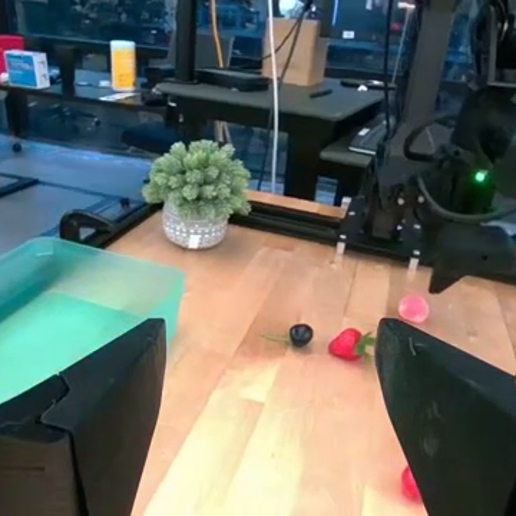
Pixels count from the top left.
> How far in the gripper's pointing direction does the strawberry at (350, 343) lie beyond the fingertips? Reply in plain English.
Along the gripper's pointing direction, the strawberry at (350, 343) lies ahead of the fingertips by 31.8 centimetres.
> The strawberry at (350, 343) sits on which side of the fingers, left or right? Reply in plain English.
To grasp the strawberry at (350, 343), the jaws have to slide right.
